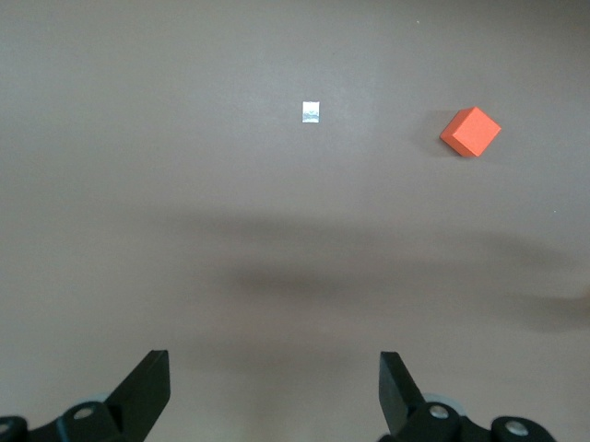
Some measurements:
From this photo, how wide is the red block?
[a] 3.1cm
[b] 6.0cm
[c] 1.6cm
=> [b]
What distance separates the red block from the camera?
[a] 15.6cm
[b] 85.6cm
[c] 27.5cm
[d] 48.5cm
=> [d]
